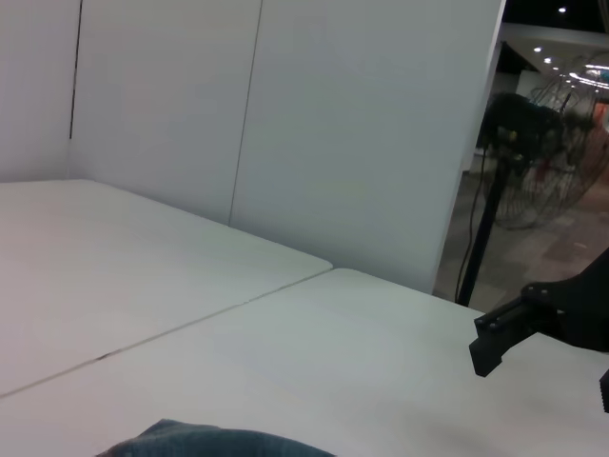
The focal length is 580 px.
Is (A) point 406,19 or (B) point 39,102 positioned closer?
(A) point 406,19

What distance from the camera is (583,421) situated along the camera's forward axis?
1.833 ft

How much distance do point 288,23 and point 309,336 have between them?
57.1 centimetres

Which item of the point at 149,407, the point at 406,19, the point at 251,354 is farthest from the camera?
the point at 406,19

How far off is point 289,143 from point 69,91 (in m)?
0.486

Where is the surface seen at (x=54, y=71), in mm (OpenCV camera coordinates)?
(-466, -307, 1121)

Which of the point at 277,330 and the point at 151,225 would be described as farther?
the point at 151,225

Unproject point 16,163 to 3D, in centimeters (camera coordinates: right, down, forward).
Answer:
(-52.5, -12.8, 109.2)

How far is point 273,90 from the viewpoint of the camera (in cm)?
100.2

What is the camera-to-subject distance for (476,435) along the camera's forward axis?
0.501m

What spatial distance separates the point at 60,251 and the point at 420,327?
0.473 m

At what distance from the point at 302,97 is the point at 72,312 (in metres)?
0.547

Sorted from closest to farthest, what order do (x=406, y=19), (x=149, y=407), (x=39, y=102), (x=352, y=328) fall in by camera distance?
(x=149, y=407) → (x=352, y=328) → (x=406, y=19) → (x=39, y=102)

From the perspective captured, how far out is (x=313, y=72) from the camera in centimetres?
96.5

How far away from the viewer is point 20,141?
1089 millimetres

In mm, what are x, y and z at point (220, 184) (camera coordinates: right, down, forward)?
(-145, -89, 1077)

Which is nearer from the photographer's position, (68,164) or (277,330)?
(277,330)

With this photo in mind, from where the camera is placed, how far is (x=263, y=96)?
1012 mm

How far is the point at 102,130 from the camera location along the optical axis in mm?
1178

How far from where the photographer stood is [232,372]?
0.532 metres

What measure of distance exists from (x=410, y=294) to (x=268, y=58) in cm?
46.9

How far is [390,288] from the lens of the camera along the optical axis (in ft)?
2.816

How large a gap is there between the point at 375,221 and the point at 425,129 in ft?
0.549
